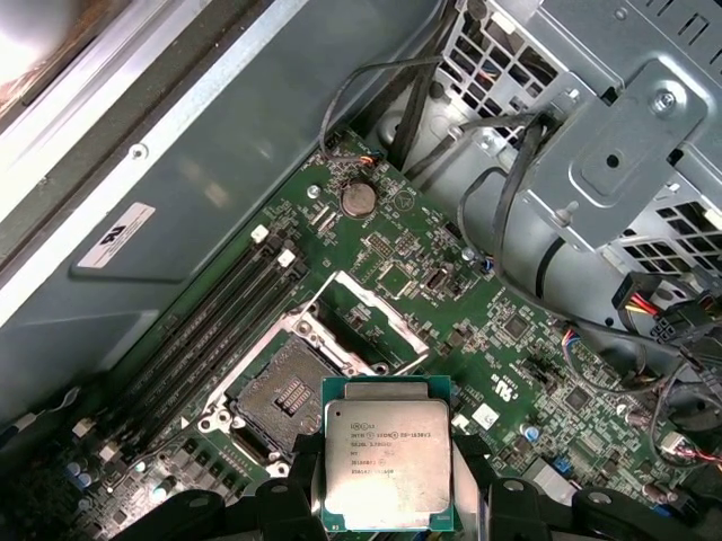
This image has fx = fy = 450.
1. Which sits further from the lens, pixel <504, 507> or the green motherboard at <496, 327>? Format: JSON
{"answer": "green motherboard at <496, 327>"}
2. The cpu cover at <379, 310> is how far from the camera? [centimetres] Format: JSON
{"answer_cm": 27.0}
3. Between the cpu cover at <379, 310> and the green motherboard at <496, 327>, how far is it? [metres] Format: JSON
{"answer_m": 0.073}
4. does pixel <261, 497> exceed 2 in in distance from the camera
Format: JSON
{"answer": true}
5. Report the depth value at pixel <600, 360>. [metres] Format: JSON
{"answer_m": 0.273}
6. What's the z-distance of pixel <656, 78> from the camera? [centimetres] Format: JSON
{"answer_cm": 18.9}
